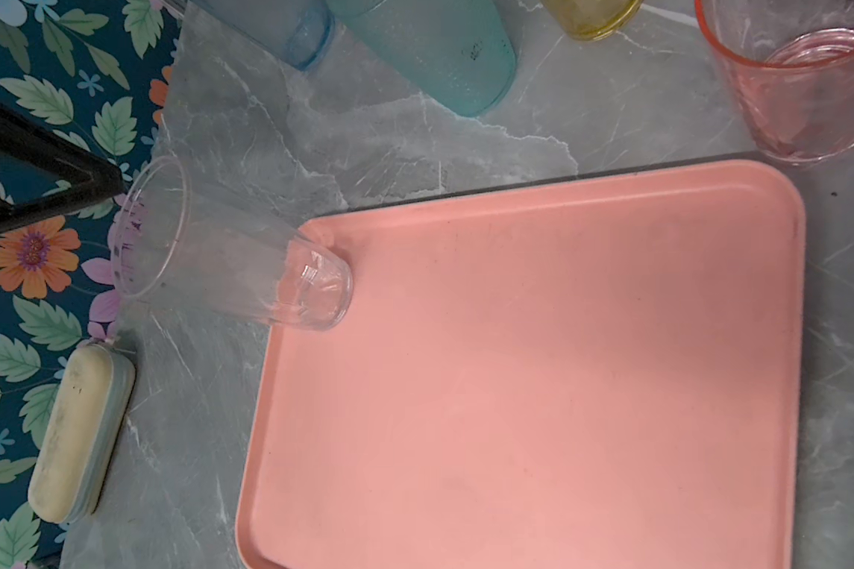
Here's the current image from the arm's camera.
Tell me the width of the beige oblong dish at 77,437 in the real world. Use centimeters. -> 7.2 cm
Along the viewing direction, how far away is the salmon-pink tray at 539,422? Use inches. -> 11.7 in
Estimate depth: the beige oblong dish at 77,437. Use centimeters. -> 53.1 cm
